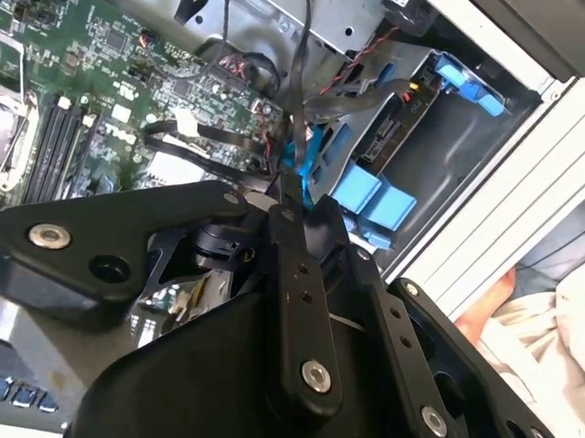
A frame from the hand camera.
1. Say how much deeper the surface at (113, 68) sits than the surface at (329, 280). [cm]
17.4 centimeters
2. the surface at (115, 309) further than 4 centimeters from cam
yes
3. What distance is the surface at (113, 250) from the camera at (cm)?
7.1 centimeters
4. In this picture, how far from the camera is the surface at (312, 92) (cm)?
33.2 centimeters
5. From this vantage point, how far off is the surface at (289, 289) (cm)?
8.2 centimeters
6. Distance, the surface at (425, 262) to the surface at (329, 280) (cm)?
38.6 centimeters
7. distance from camera to the surface at (425, 262) (cm)?
46.6 centimeters
